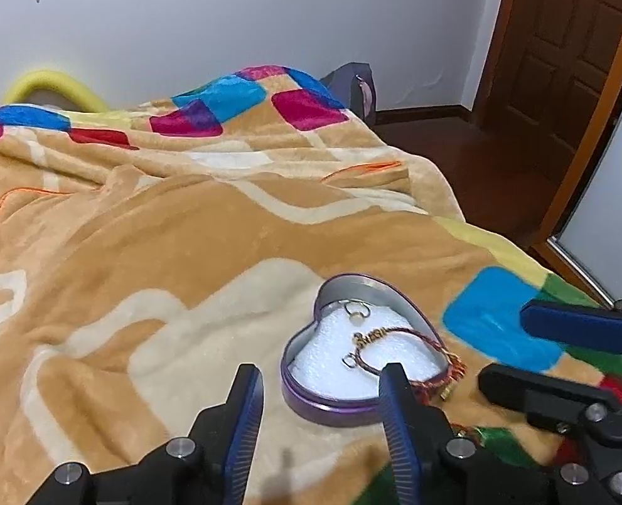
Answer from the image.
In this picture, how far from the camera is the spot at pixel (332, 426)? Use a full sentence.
The spot at pixel (332, 426) appears at a camera distance of 8.4 in.
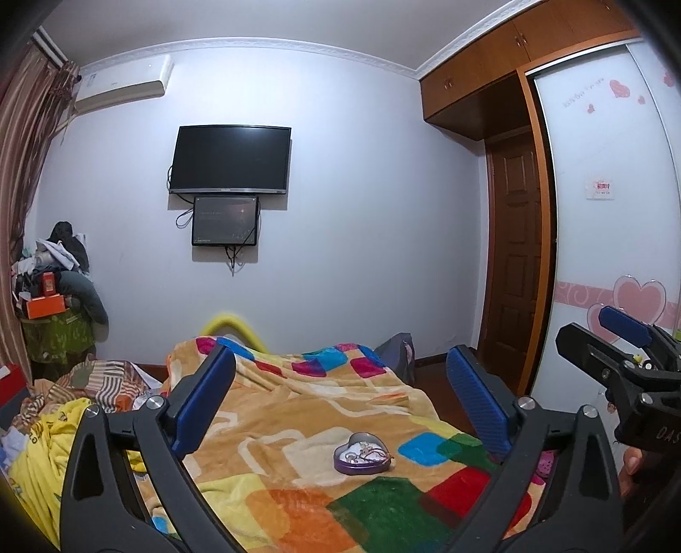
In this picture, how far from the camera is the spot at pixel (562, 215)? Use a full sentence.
The spot at pixel (562, 215) appears at a camera distance of 34.7 in.
